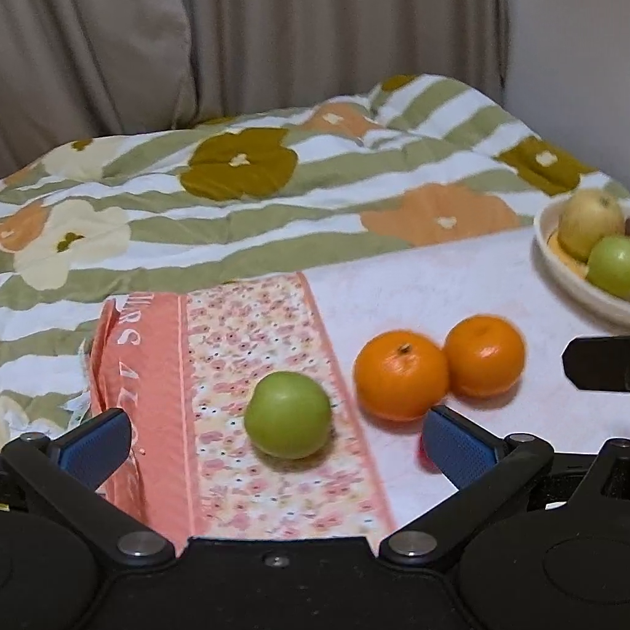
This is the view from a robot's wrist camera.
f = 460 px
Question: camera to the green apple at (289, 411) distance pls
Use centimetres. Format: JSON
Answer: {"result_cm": 25.7}

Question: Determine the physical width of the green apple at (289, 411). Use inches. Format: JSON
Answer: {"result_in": 2.0}

